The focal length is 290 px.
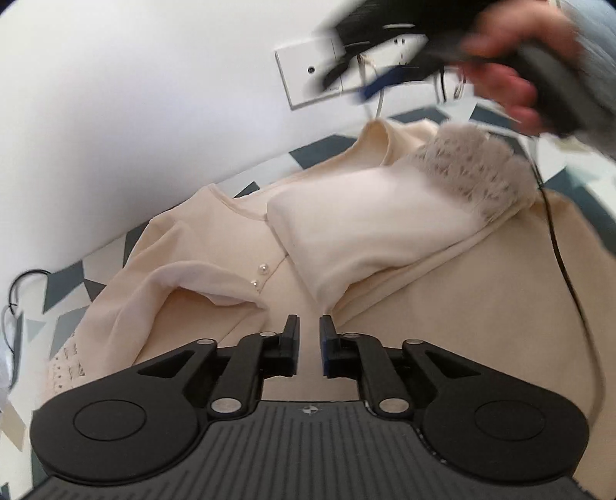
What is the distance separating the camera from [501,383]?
0.193ft

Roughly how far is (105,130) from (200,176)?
16.8cm

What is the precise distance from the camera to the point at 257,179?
1.153ft

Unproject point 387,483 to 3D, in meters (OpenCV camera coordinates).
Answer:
(0.014, 0.040, 0.037)

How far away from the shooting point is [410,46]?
389 millimetres

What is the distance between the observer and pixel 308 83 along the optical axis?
15.00 inches

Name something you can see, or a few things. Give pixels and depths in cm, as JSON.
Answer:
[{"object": "patterned counter", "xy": [65, 284], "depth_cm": 28.7}, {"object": "wall sockets", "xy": [308, 77], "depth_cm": 37.5}]

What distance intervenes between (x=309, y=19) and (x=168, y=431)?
1.551ft

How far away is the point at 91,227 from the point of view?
1.167 ft

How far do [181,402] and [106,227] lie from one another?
43.2 centimetres

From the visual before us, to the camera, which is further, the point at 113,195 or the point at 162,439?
the point at 113,195

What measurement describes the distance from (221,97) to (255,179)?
0.451 feet

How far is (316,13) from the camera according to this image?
0.314 meters

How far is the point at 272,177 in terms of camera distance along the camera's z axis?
1.132ft

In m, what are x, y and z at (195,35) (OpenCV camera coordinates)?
(-0.152, -0.292, 0.276)

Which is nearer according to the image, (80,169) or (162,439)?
(162,439)

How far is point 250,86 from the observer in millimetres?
353

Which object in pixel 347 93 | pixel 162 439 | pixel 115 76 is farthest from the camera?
pixel 347 93
